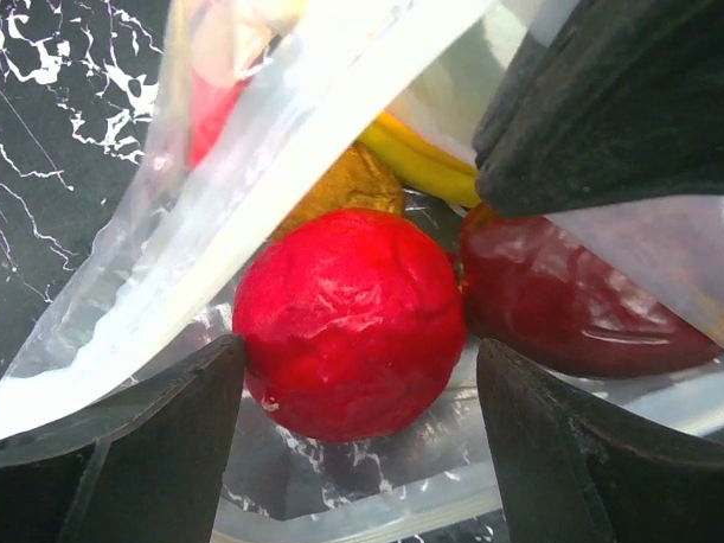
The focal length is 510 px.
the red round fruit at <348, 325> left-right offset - 2 millimetres to the left.
